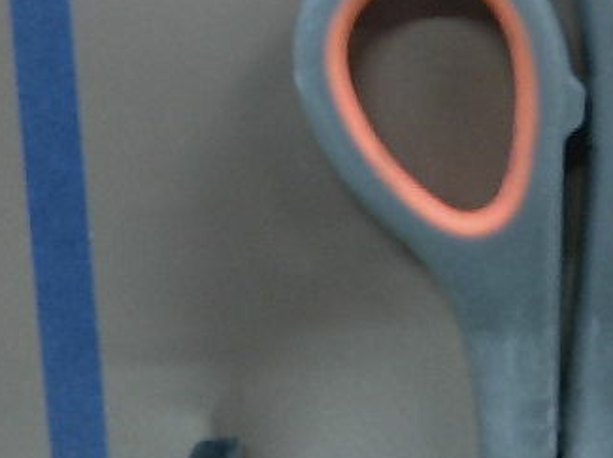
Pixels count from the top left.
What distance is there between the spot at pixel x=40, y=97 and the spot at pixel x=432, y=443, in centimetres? Around 8.7 centimetres.
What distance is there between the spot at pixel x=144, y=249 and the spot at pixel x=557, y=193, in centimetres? Around 6.9 centimetres.
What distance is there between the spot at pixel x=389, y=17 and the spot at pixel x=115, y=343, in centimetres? Around 7.2 centimetres.
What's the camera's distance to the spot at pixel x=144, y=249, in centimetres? 15.0 centimetres from the camera.
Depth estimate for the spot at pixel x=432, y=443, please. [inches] 5.9 inches.
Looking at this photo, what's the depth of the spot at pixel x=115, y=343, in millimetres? It's 154 millimetres away.
